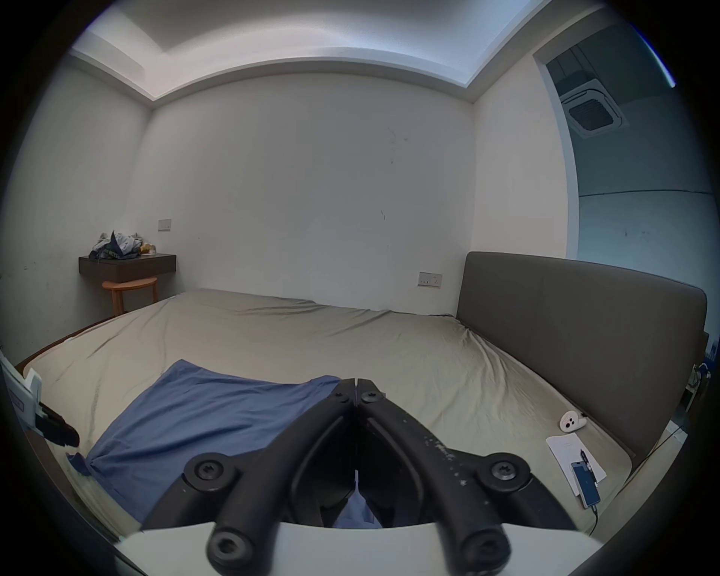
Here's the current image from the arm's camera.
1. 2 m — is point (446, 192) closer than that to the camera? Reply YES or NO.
YES
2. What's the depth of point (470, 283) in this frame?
Point (470, 283) sits about 1.32 m away.
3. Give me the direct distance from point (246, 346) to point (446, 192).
Around 1.53 m, point to point.
